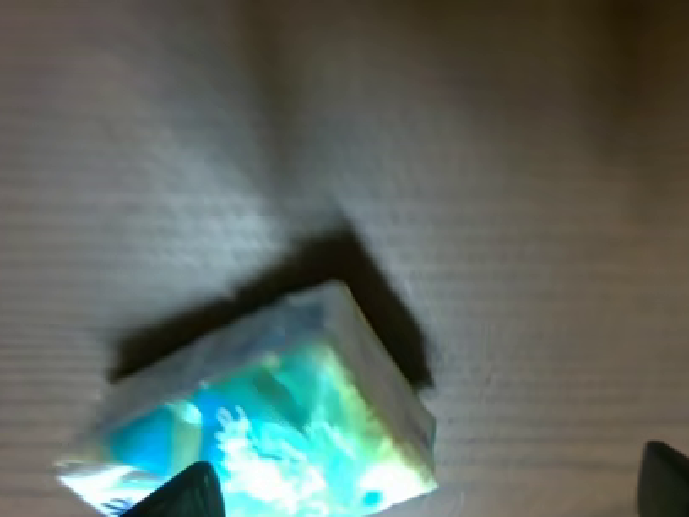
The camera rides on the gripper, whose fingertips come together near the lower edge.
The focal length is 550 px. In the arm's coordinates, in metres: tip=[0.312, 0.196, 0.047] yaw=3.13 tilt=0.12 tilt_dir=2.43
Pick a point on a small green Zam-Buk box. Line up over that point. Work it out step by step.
Small green Zam-Buk box: pixel (282, 402)
Going straight down, the gripper lands at: (395, 329)
Offset right in the image ≈ -0.025 m
Offset up in the image ≈ 0.002 m
Image right, in the arm's axes = (cos(yaw), sin(yaw)) = (cos(3.13), sin(3.13)) = (-1.000, 0.012)
Image up, in the arm's axes = (-sin(yaw), cos(yaw)) = (-0.012, -1.000)
Move = offset right × image right + offset up × image up = -0.025 × (-1.000, 0.012) + 0.002 × (-0.012, -1.000) = (0.025, -0.002) m
Goal = tip + move = (0.312, 0.196) + (0.025, -0.002) = (0.337, 0.194) m
Length of the move = √(0.025² + (-0.002)²) = 0.025 m
Lined up already (within 0.02 m)? 0.025 ≥ 0.02, so no
